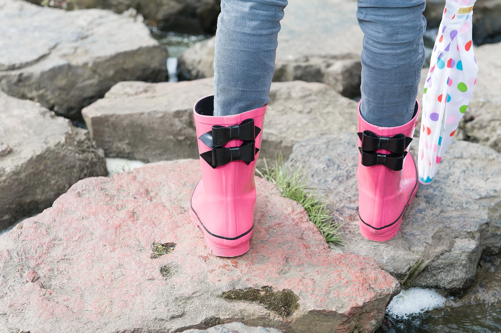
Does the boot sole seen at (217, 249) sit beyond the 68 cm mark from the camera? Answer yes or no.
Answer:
Yes.
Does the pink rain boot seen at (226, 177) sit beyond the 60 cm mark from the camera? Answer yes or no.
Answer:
Yes.
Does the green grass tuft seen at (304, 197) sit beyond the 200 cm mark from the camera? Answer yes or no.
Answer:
No.
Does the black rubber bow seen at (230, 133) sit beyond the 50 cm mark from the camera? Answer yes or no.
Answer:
Yes.
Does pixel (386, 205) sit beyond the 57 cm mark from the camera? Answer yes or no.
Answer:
Yes.
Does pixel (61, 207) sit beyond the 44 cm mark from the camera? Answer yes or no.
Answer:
Yes.
